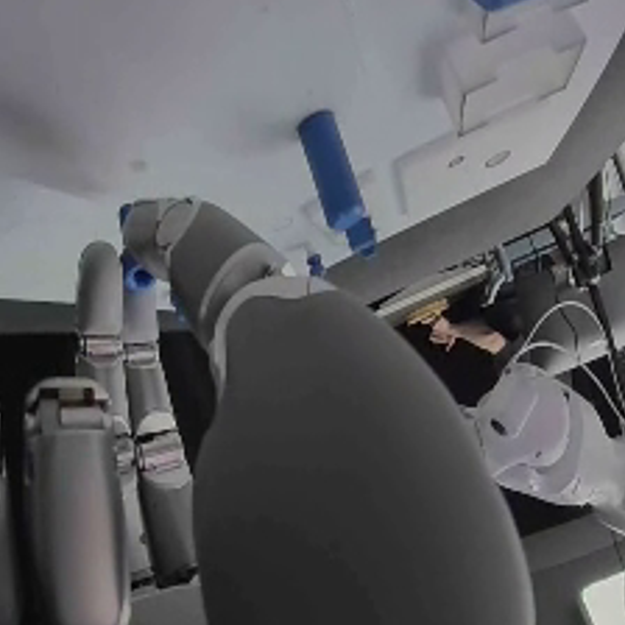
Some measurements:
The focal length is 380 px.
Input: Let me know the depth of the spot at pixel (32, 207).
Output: Looks like 13 cm.
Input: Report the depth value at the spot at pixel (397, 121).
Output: Somewhere near 20 cm.
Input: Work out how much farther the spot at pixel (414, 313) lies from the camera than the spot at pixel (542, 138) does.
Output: My estimate is 158 cm.
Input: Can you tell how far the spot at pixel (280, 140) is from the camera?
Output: 17 cm or so.
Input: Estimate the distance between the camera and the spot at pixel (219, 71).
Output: Roughly 12 cm.
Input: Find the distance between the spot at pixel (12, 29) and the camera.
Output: Approximately 6 cm.
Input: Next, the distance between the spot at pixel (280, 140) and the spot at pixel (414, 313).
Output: Approximately 178 cm.
